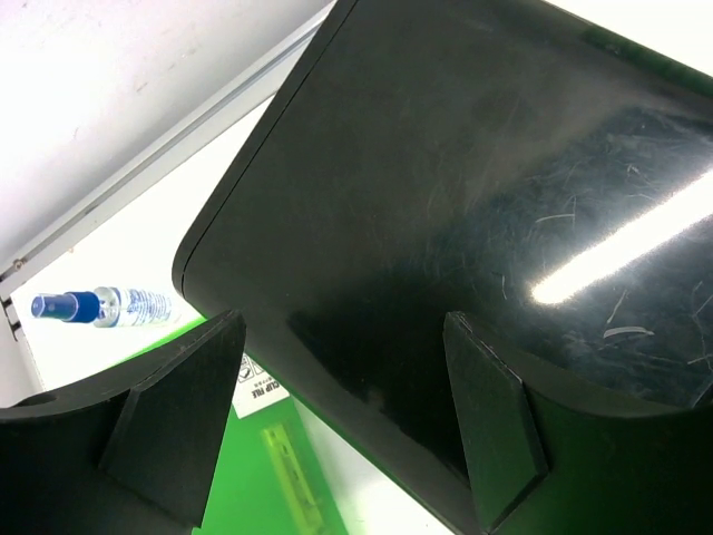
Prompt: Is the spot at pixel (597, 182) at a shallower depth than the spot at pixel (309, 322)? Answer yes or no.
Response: yes

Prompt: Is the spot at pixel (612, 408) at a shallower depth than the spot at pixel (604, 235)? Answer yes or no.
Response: yes

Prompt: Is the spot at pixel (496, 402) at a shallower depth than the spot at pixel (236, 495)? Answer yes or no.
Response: yes

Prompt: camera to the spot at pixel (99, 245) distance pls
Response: approx. 0.428 m

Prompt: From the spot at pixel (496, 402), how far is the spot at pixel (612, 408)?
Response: approx. 0.031 m

